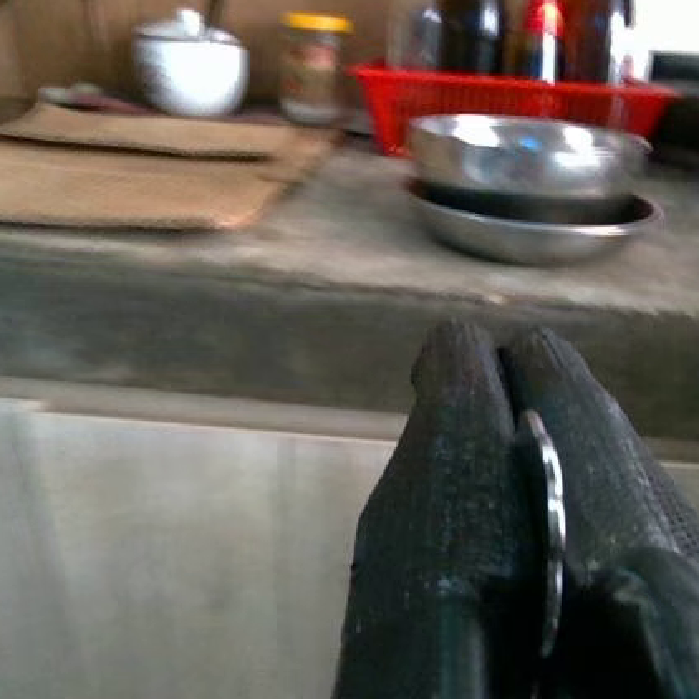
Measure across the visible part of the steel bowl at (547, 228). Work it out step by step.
True size ≈ 12.2 cm
Edges: (421, 221), (637, 234)
Size in the image = √((637 - 421)² + (234 - 221)²) = 216 px
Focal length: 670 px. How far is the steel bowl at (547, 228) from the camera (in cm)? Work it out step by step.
Distance from the camera = focal length · true size / size in the image = 670 · 12.2 / 216 = 37.8 cm
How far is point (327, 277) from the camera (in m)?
0.345
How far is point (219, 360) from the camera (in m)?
0.360
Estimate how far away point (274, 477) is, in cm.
38.7
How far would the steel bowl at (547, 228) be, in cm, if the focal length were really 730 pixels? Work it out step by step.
Distance from the camera = focal length · true size / size in the image = 730 · 12.2 / 216 = 41.2 cm
